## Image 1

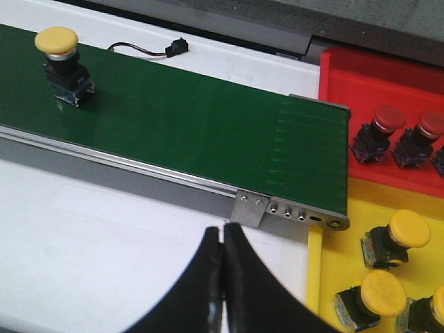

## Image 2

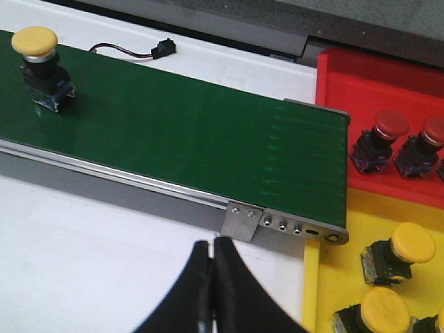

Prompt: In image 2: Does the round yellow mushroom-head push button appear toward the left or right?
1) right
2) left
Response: 1) right

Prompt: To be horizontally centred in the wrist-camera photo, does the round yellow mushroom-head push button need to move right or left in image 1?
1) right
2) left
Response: 2) left

